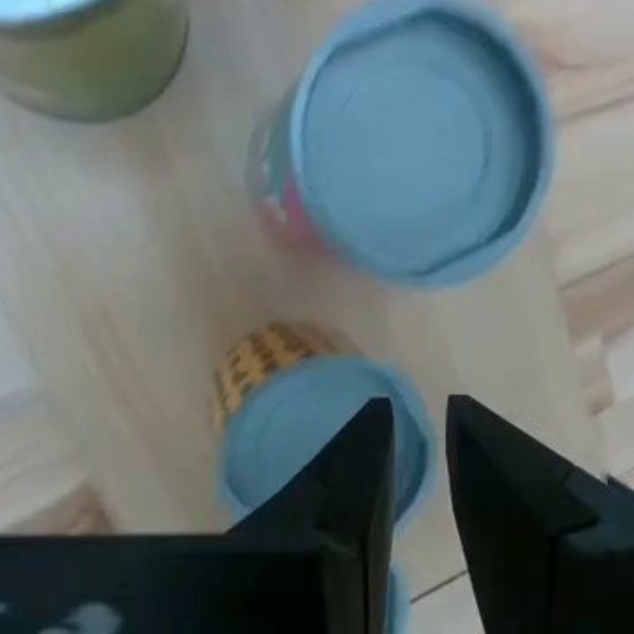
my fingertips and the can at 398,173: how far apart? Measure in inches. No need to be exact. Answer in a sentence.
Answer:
The Euclidean distance from the gripper fingertips to the can at 398,173 is 2 in.
